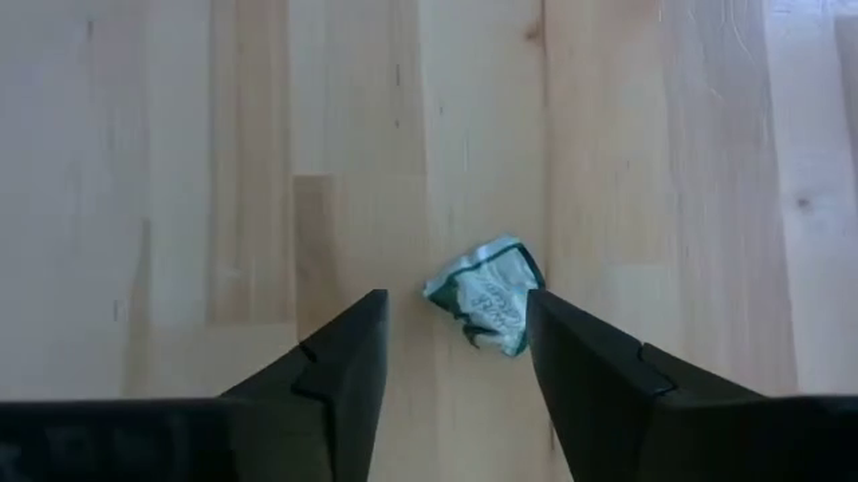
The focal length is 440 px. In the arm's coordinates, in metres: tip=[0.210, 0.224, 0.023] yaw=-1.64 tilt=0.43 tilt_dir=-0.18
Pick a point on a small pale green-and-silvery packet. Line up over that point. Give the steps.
Small pale green-and-silvery packet: pixel (480, 287)
Going straight down, the gripper lands at: (455, 304)
Error right in the image ≈ 0.008 m
Error up in the image ≈ 0.005 m
Image right, in the arm's axes = (cos(yaw), sin(yaw)) = (cos(-1.64), sin(-1.64)) = (-0.069, -0.998)
Image up, in the arm's axes = (-sin(yaw), cos(yaw)) = (0.998, -0.069)
Move = error right × image right + error up × image up = 0.008 × (-0.069, -0.998) + 0.005 × (0.998, -0.069) = (0.004, -0.008) m
Goal = tip + move = (0.210, 0.224) + (0.004, -0.008) = (0.214, 0.216) m
Distance to move = √(0.004² + (-0.008)²) = 0.009 m
Already lined up (within 0.02 m)? 0.009 < 0.02, so yes
